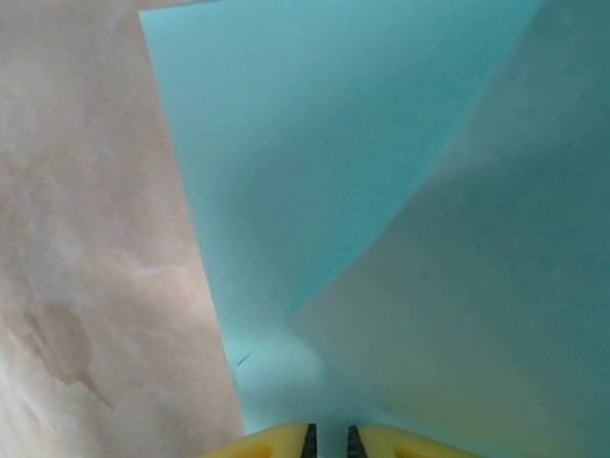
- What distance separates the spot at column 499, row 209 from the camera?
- 0.065 m
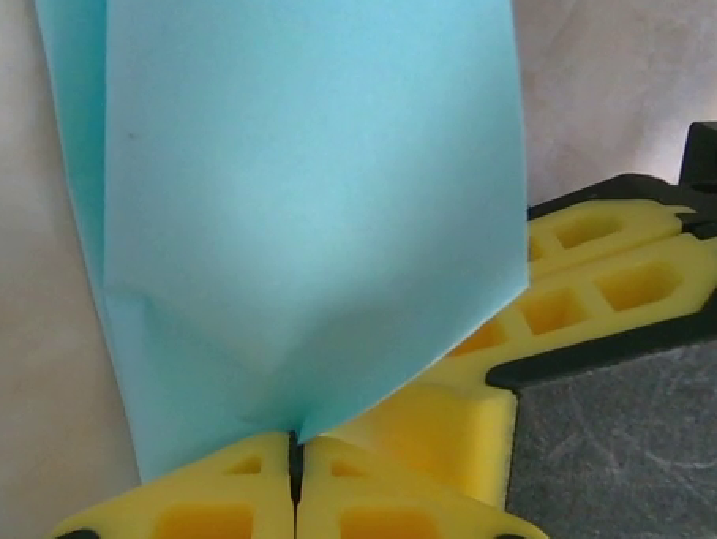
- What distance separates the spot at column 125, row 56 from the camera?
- 0.066 m
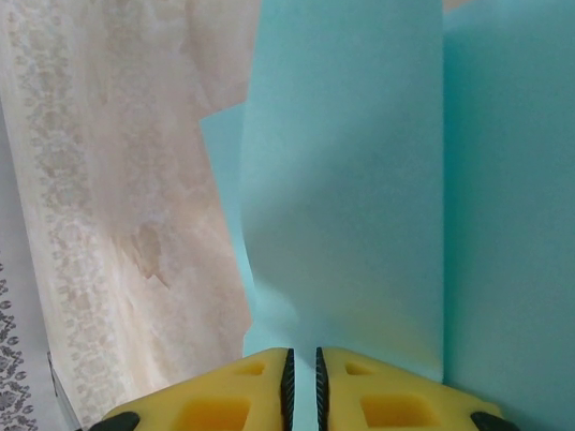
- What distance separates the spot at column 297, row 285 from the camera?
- 0.090 m
